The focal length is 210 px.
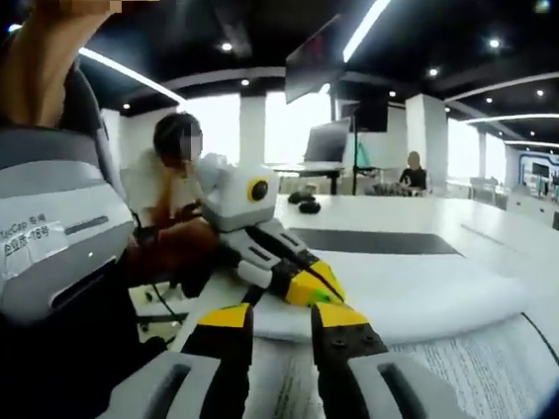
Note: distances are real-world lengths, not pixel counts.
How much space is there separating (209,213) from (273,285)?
0.104m

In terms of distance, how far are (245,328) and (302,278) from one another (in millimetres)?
101

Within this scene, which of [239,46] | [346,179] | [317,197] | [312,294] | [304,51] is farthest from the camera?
[239,46]

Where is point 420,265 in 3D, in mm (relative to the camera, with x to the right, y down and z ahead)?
(208, 83, 251)

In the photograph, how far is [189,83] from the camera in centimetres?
381.9

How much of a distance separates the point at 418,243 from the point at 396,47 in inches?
143.84

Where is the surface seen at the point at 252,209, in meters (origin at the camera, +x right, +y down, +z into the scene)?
(-0.030, -0.001, 0.231)

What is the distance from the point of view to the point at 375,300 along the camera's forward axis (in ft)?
0.624

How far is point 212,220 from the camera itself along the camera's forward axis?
226 mm

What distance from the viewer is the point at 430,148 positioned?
3.440 metres

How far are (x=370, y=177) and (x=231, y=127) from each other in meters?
3.597

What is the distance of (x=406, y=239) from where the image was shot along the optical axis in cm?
35.6

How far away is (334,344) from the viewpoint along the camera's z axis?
0.073 meters

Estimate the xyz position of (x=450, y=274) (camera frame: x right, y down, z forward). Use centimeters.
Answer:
(24.0, 9.2, 21.1)

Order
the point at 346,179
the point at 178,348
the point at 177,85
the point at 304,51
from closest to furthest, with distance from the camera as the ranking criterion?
the point at 178,348 → the point at 304,51 → the point at 346,179 → the point at 177,85

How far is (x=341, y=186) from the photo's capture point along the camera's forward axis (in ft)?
7.133

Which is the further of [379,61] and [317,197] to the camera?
[379,61]

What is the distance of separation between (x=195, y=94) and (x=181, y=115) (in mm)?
4545

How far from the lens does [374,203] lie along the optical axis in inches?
28.07

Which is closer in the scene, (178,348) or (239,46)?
(178,348)

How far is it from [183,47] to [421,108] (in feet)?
15.713

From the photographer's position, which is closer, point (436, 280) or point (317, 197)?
point (436, 280)

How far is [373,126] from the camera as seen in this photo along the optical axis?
185.7cm
